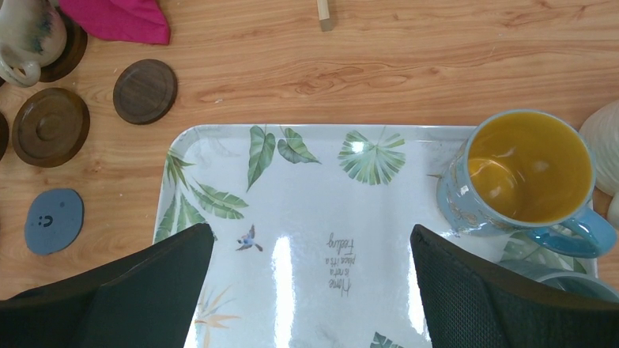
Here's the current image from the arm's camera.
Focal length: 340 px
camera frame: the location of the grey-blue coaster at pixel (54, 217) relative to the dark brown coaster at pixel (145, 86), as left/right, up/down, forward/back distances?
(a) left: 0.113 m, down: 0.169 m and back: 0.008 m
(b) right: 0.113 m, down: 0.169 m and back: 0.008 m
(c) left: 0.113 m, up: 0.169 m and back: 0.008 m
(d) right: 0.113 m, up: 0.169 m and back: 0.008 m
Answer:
a
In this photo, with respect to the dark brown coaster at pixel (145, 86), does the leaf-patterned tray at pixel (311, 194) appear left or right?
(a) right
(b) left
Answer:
a
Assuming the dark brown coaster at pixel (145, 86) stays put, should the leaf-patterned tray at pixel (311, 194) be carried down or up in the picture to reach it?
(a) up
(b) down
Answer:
a
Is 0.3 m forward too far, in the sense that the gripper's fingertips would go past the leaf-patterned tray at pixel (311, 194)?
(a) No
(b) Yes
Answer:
b
